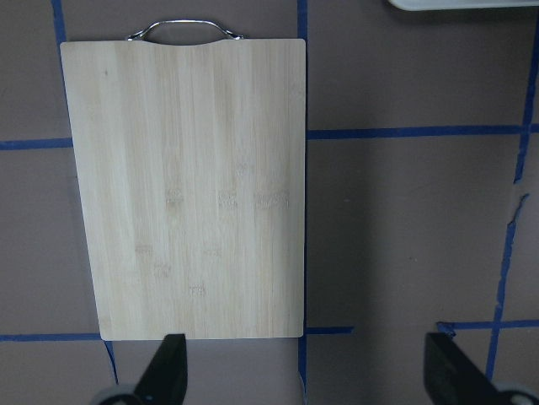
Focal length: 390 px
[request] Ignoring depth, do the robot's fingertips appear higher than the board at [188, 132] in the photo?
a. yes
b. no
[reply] b
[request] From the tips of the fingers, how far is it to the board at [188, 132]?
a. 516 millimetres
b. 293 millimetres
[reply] b
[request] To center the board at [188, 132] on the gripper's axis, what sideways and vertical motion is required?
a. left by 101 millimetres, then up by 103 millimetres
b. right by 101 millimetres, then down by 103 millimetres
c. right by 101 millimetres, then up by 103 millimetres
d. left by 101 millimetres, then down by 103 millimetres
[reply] a
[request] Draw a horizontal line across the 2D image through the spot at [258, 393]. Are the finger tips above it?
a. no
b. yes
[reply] b
